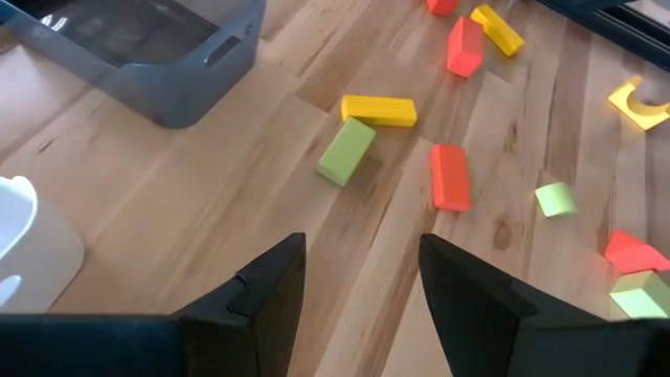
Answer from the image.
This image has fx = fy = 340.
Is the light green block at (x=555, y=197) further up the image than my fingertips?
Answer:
Yes.
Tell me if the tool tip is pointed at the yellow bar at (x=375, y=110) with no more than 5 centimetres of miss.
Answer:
yes
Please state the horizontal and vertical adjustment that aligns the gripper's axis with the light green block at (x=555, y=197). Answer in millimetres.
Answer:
Go 202 millimetres right and 62 millimetres down.
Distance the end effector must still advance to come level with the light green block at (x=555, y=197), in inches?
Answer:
8.3 inches forward.
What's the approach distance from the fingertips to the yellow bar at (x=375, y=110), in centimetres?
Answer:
23.1 centimetres along the approach axis.
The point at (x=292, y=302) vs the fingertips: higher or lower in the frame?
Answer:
In the frame, the point at (x=292, y=302) appears lower than the fingertips.
